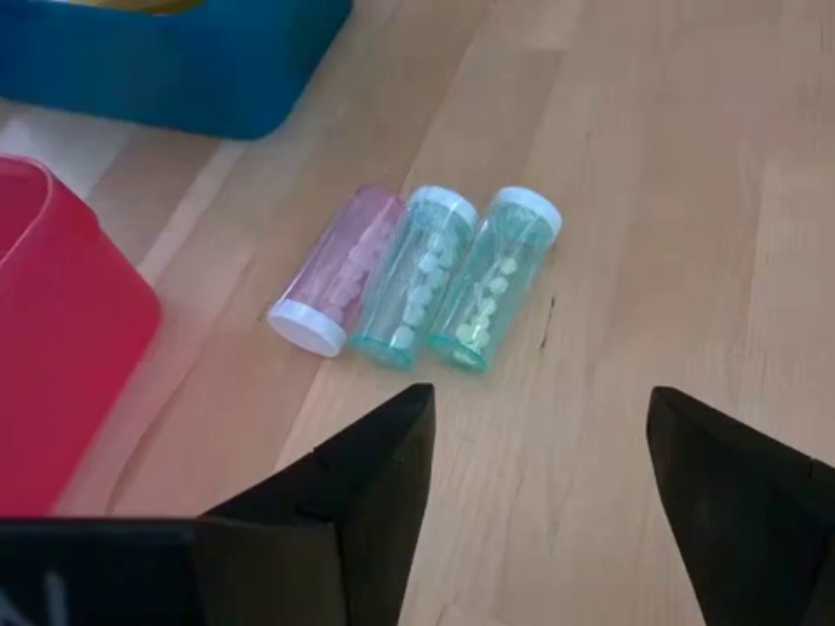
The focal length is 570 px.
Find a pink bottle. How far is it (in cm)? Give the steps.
Pixel: (334, 275)
Endpoints: (295, 344), (397, 197)
Apparent span = sqrt((397 - 295)^2 + (344 - 197)^2) = 179 px
Physical span ≈ 6.6 cm
Depth = focal length * physical span / apparent span = 570 * 6.6 / 179 = 21.0 cm
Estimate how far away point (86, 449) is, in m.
0.197
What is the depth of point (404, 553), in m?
0.085
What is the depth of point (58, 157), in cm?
26.9
